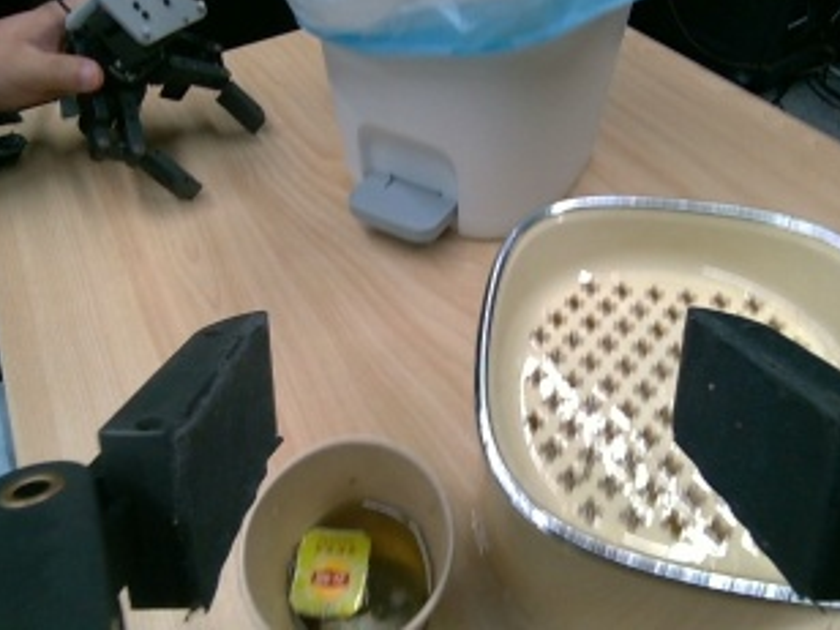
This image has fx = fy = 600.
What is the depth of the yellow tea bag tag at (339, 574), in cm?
24.0
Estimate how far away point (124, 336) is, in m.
0.361
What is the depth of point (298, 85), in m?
0.538
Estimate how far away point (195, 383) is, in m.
0.073
